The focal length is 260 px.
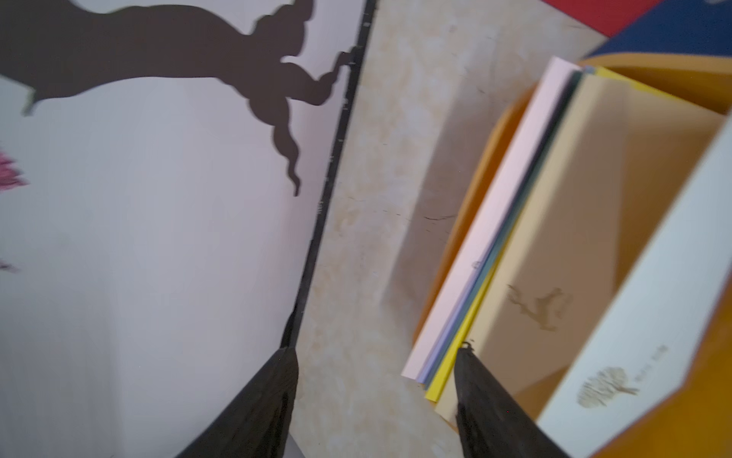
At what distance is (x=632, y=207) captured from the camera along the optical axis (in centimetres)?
11.5

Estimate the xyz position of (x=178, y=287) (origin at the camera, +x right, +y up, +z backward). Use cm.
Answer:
(-23.0, -7.7, -30.8)

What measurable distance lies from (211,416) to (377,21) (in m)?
0.612

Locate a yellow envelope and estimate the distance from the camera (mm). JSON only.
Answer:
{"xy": [445, 369], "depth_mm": 184}

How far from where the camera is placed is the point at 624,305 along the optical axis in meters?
0.110

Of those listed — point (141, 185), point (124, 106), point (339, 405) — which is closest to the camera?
point (124, 106)

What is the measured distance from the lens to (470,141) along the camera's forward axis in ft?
0.759

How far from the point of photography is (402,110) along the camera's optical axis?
0.885 ft

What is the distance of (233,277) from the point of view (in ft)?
1.162

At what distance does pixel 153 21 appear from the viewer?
20.5 cm

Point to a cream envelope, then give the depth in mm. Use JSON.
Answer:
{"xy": [586, 222], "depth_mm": 124}

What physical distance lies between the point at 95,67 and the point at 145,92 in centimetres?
3.1

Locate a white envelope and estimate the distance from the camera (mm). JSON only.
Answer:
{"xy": [653, 301], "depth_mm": 108}

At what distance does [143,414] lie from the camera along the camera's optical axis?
0.348 m

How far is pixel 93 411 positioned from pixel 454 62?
534 mm

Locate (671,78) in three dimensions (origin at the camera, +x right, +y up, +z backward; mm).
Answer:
(137, 60, -115)

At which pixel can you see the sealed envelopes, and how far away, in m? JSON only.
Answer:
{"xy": [554, 258], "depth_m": 0.134}

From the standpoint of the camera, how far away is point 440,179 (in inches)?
9.88

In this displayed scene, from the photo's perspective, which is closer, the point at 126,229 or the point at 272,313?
the point at 126,229

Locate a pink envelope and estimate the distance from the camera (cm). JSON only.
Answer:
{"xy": [495, 222], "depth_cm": 15.5}

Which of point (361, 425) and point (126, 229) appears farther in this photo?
point (361, 425)

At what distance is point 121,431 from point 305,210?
36.2 cm
